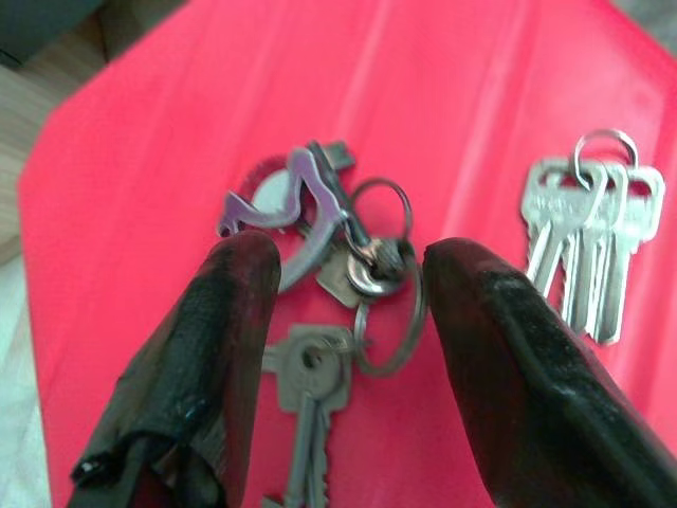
The keys at x=339, y=275 is at a depth of 13 centimeters.
Between the spot at x=244, y=179 and the spot at x=666, y=159, the one lying at greater depth is the spot at x=244, y=179.
Of the pair the spot at x=101, y=125 and the spot at x=216, y=334, the one farther out is the spot at x=101, y=125.
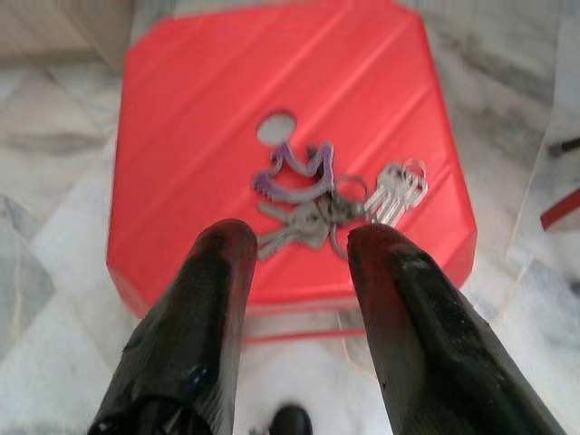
The red stool at x=200, y=101 is at a depth of 30 centimeters.
Between the spot at x=63, y=409 and the spot at x=160, y=155, the one lying at greater depth is the spot at x=63, y=409.
Of the pair the spot at x=80, y=377 and the spot at x=388, y=185, the one farther out is the spot at x=80, y=377.
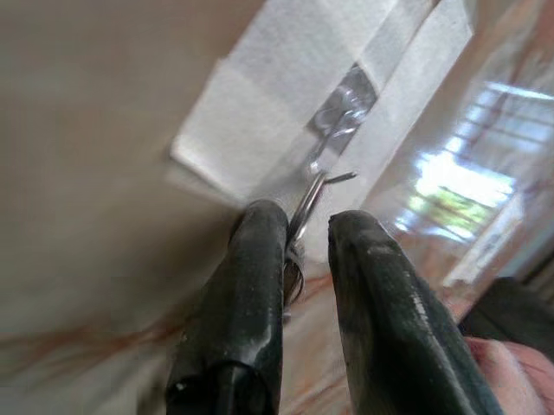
The spot at x=106, y=63 is at a depth of 6 centimeters.
Between the spot at x=335, y=20 and the spot at x=270, y=197, the one lying at greater depth is the spot at x=270, y=197.
Of the pair the spot at x=91, y=215 and the spot at x=184, y=285, the one farther out is the spot at x=184, y=285.
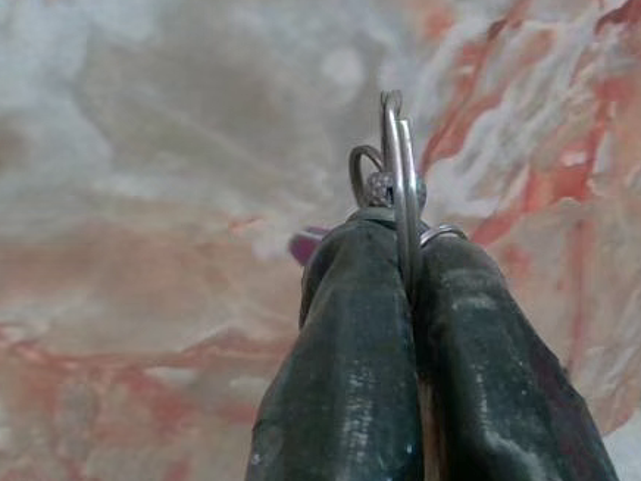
The spot at x=91, y=297 is at a depth of 31 centimeters.
Between the spot at x=638, y=37 and the spot at x=3, y=392, the one lying at greater depth is the spot at x=638, y=37.
Of the pair the spot at x=125, y=405 and the spot at x=116, y=96, the one farther out is the spot at x=125, y=405.
